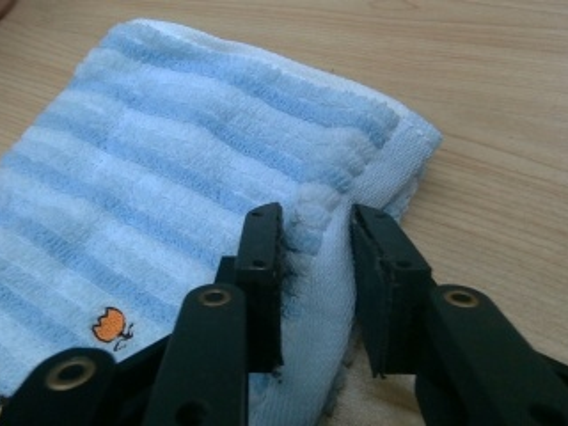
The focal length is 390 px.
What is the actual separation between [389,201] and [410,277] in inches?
1.16

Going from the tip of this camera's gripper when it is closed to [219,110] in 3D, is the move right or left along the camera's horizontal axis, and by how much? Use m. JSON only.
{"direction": "left", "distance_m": 0.027}

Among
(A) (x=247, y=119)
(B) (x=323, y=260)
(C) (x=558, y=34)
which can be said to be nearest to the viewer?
(B) (x=323, y=260)

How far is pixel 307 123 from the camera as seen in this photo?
99 millimetres

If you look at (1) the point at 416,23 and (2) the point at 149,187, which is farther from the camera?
(1) the point at 416,23

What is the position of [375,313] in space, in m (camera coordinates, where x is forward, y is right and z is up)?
(0.075, 0.018, -0.019)

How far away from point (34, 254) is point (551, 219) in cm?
13.9

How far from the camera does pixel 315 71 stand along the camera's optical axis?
105 millimetres

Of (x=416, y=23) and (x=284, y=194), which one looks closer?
(x=284, y=194)

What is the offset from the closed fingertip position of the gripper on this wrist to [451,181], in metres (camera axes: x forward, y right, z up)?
(0.008, 0.044, 0.016)

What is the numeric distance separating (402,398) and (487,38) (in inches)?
5.34

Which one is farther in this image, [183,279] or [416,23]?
[416,23]

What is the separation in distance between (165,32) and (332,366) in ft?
0.366

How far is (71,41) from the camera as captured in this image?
0.192 m

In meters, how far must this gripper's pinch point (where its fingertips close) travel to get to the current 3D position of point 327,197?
0.025

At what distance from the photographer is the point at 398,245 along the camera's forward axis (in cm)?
7.4

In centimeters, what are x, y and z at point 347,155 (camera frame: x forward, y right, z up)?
(9.2, 1.5, 1.4)

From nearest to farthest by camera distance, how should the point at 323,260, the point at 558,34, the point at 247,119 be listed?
1. the point at 323,260
2. the point at 247,119
3. the point at 558,34

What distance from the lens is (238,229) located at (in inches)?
3.62

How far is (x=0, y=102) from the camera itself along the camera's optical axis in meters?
0.176

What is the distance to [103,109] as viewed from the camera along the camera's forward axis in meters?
0.121

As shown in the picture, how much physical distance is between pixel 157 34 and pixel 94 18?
4.04 inches

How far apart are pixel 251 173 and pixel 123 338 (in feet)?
0.159

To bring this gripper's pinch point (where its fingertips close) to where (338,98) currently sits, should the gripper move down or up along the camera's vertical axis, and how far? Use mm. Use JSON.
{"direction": "up", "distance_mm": 36}

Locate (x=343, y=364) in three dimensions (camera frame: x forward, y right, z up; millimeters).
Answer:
(98, 15, -39)

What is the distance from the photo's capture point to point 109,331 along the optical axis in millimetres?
85

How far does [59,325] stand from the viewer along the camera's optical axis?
87 mm
